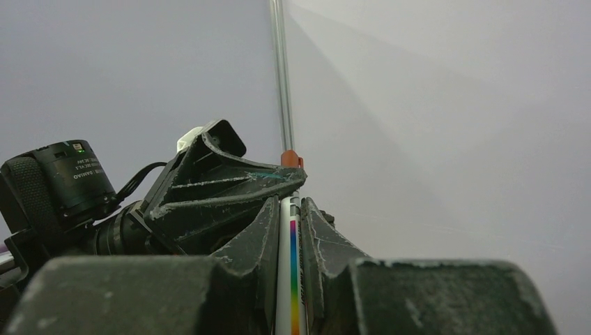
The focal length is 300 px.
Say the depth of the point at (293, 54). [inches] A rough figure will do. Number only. 37
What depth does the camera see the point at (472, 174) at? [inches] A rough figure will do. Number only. 26
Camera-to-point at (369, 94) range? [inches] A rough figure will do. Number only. 31
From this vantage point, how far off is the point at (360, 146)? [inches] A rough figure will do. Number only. 33
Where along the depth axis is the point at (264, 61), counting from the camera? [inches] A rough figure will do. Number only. 36
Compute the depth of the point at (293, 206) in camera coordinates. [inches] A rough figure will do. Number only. 5
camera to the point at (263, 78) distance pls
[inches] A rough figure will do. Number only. 36
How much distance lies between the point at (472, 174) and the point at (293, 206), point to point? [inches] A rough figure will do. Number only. 25
